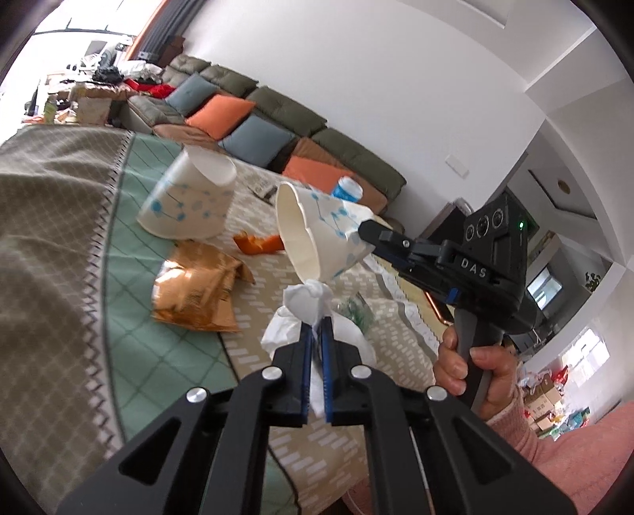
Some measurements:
Could you work out the distance between the squashed paper cup near (317, 234) and the crumpled white tissue near (306, 303)? Use m. Answer in JSON.
Answer: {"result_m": 0.06}
whats closer to the camera the gold snack wrapper near (193, 289) or the crumpled white tissue near (306, 303)
Answer in JSON.
Answer: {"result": "crumpled white tissue"}
What depth does the camera see the orange scrap near (257, 243) at? Use m. Answer in JSON.
Answer: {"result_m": 0.26}
Tell me if the squashed paper cup near (317, 234) is beyond 0.3 m from the camera. Answer in JSON.
Answer: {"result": false}
Tell me how far into the scene the spot at pixel (393, 217) sits, measured from the camera. Use m. Answer in JSON.
Answer: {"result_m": 1.71}
How far do you reckon the spot at pixel (396, 103) is from the gold snack wrapper near (193, 289)? Use m. Answer in JSON.
Answer: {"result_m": 1.86}
how far apart the spot at pixel (485, 317) and the orange scrap near (257, 243)
Use m. Answer in JSON.
Answer: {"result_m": 0.23}
